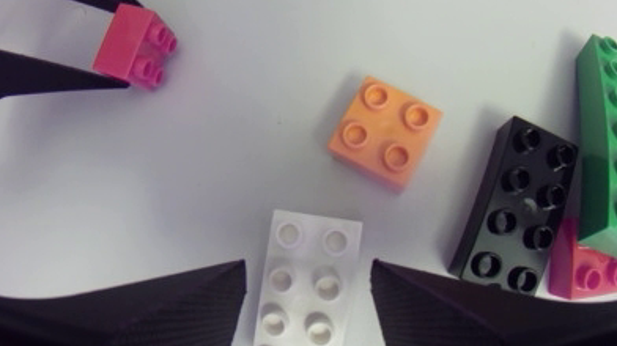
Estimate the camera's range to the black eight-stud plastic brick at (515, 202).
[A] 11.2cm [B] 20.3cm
[A]
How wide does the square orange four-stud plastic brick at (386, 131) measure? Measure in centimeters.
3.1cm
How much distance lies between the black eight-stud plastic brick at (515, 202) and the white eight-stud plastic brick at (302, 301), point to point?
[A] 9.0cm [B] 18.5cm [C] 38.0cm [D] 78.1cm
[A]
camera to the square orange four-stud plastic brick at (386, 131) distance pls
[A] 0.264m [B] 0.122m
[B]
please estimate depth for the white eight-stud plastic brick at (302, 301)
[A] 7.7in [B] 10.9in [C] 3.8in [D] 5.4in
[D]
